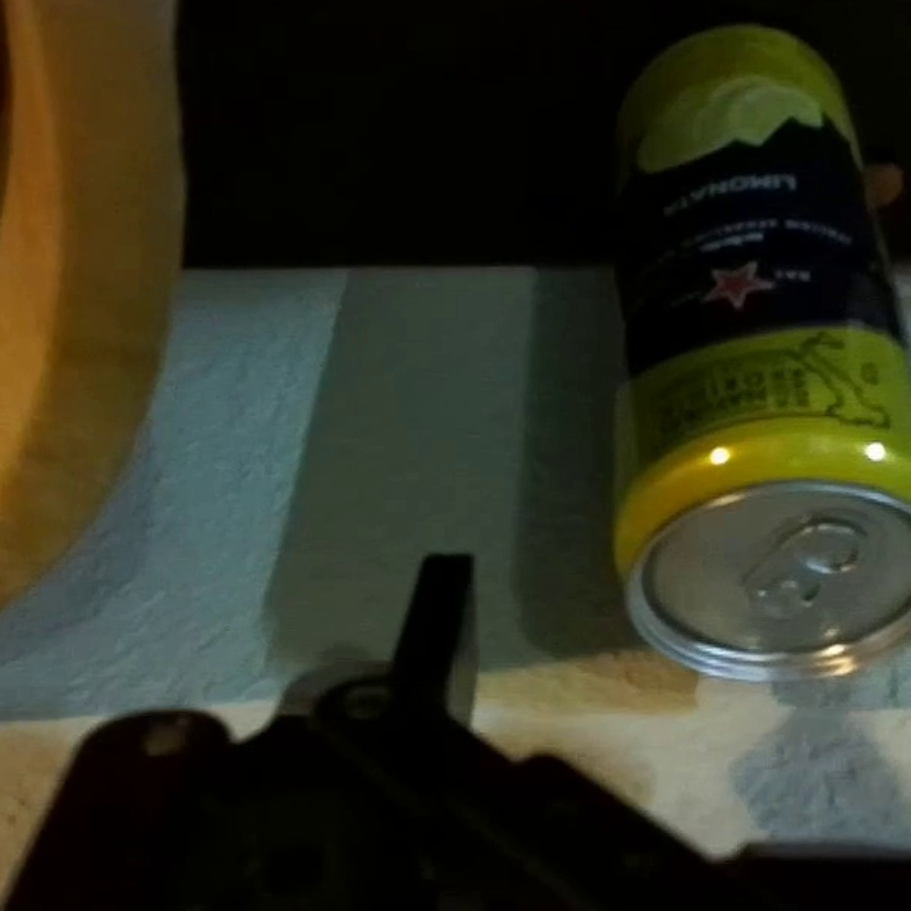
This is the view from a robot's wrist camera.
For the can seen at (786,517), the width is 1.9 in.
